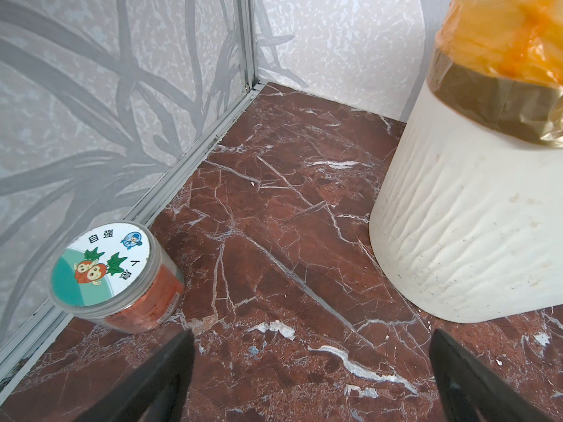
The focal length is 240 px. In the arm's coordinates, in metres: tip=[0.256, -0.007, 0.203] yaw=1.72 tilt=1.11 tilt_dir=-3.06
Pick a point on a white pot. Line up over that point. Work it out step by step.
White pot: pixel (510, 226)
Going straight down, the gripper lands at: (285, 380)
Error right in the picture ≈ 0.142 m
Error up in the picture ≈ 0.072 m
Picture right, in the arm's axes = (cos(yaw), sin(yaw)) = (cos(1.72), sin(1.72)) = (-0.149, 0.989)
Picture up, in the arm's axes = (-sin(yaw), cos(yaw)) = (-0.989, -0.149)
Move = error right × picture right + error up × picture up = 0.142 × (-0.149, 0.989) + 0.072 × (-0.989, -0.149) = (-0.092, 0.130) m
Goal = tip + move = (0.256, -0.007) + (-0.092, 0.130) = (0.164, 0.123) m
Distance to move = √((-0.092)² + 0.130²) = 0.159 m
Lined up already (within 0.02 m)? 0.159 ≥ 0.02, so no
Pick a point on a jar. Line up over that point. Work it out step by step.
Jar: pixel (116, 282)
Going straight down, the gripper lands at: (285, 380)
Error right in the picture ≈ -0.153 m
Error up in the picture ≈ 0.061 m
Picture right, in the arm's axes = (cos(yaw), sin(yaw)) = (cos(1.72), sin(1.72)) = (-0.149, 0.989)
Picture up, in the arm's axes = (-sin(yaw), cos(yaw)) = (-0.989, -0.149)
Move = error right × picture right + error up × picture up = -0.153 × (-0.149, 0.989) + 0.061 × (-0.989, -0.149) = (-0.038, -0.160) m
Goal = tip + move = (0.256, -0.007) + (-0.038, -0.160) = (0.218, -0.167) m
Distance to move = √((-0.038)² + (-0.160)²) = 0.164 m
Lined up already (within 0.02 m)? 0.164 ≥ 0.02, so no
